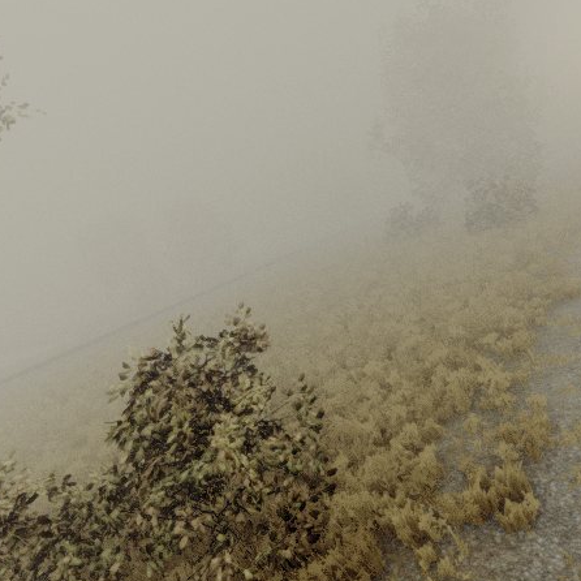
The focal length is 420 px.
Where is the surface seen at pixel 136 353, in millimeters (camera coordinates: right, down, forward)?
(-8767, 3609, 24658)

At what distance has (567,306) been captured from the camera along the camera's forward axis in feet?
35.9

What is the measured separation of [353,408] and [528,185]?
30687 mm

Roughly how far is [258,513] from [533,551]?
4310 mm

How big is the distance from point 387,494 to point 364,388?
139 inches

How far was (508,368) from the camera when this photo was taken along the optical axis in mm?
9035

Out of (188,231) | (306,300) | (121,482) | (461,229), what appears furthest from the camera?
(188,231)

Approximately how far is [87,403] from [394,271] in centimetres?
1578

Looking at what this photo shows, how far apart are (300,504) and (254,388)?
1706mm

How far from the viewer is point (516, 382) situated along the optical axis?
27.3 ft

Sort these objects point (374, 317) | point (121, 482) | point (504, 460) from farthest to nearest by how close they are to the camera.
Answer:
1. point (374, 317)
2. point (121, 482)
3. point (504, 460)

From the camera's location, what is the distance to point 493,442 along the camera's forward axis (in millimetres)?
6927

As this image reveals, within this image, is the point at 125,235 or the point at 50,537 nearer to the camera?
the point at 50,537

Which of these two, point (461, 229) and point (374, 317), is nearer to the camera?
point (374, 317)

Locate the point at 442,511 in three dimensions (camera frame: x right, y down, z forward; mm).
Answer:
(2091, 3018, 5622)

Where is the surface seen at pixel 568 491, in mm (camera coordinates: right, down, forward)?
(3766, 2716, 5428)

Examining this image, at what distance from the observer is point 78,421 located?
16.5 m

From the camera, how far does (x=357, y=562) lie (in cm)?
549

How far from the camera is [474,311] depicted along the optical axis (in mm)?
12935

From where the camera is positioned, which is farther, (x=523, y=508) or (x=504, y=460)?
(x=504, y=460)
